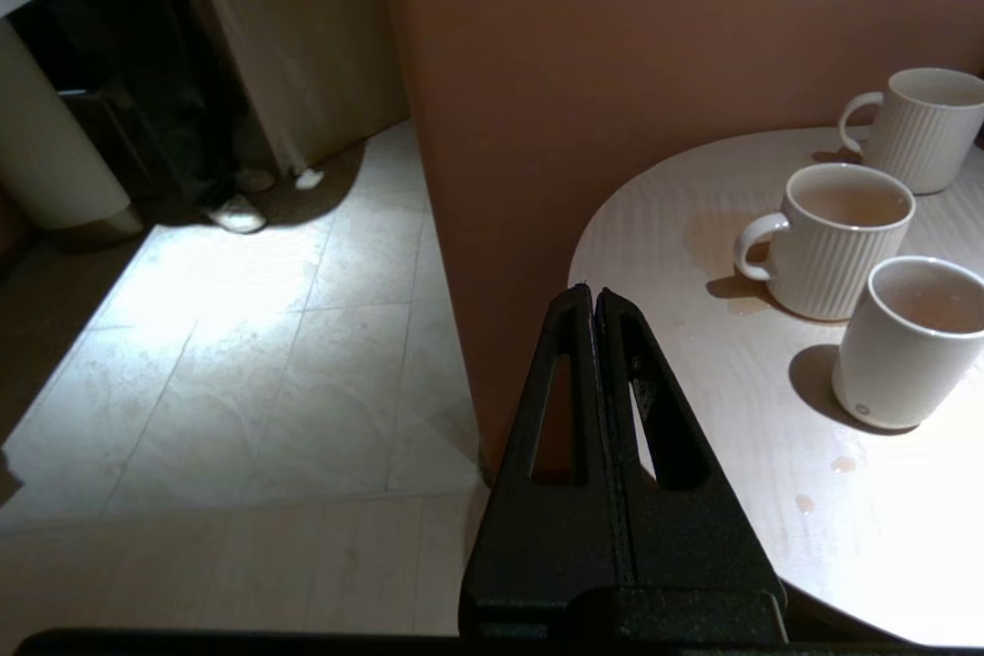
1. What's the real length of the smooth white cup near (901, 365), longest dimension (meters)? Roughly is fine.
approximately 0.12 meters
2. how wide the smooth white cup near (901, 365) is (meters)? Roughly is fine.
approximately 0.08 meters
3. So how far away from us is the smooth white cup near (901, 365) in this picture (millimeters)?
approximately 376 millimeters
